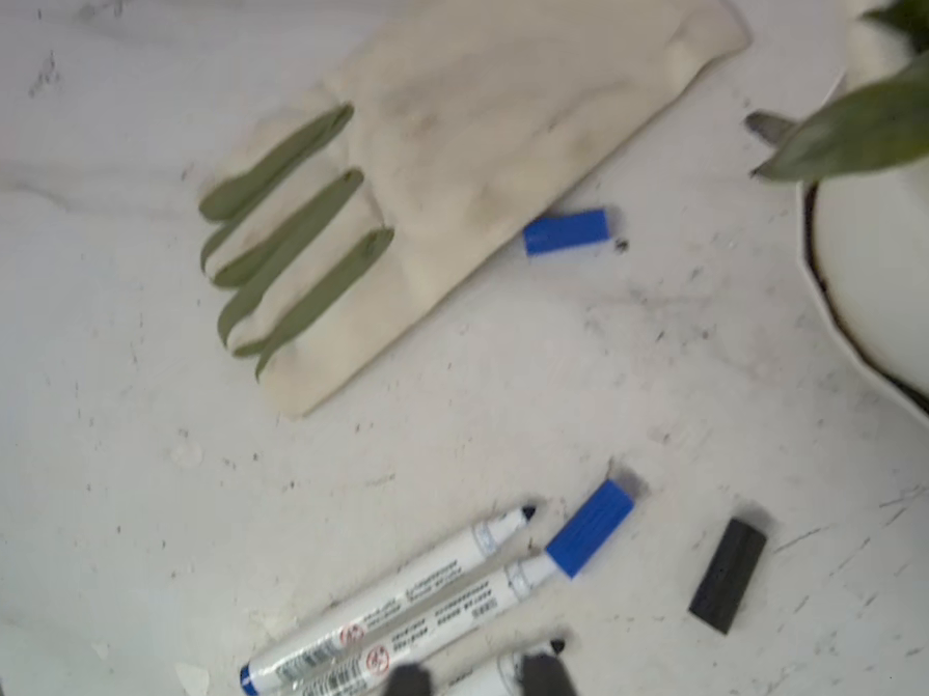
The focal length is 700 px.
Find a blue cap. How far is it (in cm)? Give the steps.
Location: (595, 520)
Endpoints: (557, 564), (623, 490)
Size in pixels = √((623 - 557)² + (564 - 490)²) = 99 px
Physical size ≈ 3.4 cm
Distance from the camera = focal length · physical size / size in pixels = 700 · 3.4 / 99 = 24.0 cm
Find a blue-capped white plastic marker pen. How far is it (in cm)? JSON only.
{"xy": [512, 585], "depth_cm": 24.4}
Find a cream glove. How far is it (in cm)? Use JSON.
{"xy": [559, 36], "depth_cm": 31.2}
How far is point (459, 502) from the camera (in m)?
0.270
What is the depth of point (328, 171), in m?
0.317
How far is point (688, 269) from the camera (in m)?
0.275
